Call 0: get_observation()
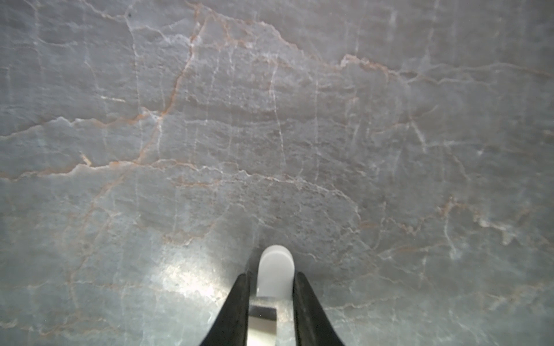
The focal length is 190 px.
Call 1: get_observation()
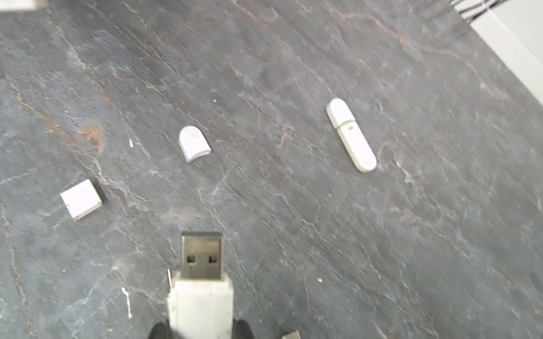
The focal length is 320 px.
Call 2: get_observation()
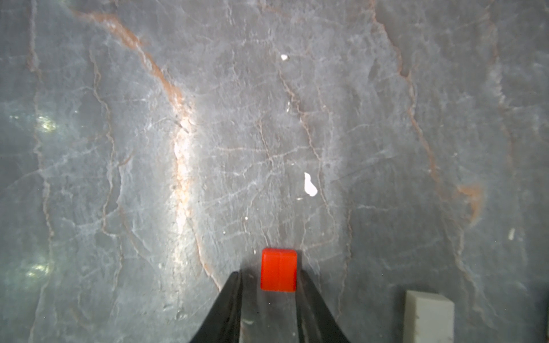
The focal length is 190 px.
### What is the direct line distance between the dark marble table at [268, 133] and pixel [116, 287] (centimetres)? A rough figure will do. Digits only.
11

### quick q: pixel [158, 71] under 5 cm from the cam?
no

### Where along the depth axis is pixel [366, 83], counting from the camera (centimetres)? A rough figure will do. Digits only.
10

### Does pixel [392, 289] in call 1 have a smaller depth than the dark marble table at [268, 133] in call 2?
no

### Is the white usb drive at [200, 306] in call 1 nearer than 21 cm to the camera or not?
yes

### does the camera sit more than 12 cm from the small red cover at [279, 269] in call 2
no

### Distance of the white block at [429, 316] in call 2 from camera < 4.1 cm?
no

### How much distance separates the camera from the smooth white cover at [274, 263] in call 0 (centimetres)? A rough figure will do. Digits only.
9

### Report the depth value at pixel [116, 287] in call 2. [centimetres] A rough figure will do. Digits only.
10

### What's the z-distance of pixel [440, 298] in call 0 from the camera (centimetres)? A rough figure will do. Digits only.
10

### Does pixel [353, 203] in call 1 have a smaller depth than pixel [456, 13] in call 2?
no

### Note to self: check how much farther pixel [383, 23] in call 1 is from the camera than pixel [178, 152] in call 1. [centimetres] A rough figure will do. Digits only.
15

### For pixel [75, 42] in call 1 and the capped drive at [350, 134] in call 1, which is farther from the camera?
capped drive at [350, 134] in call 1

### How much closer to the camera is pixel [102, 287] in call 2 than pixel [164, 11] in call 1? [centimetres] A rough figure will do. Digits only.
15

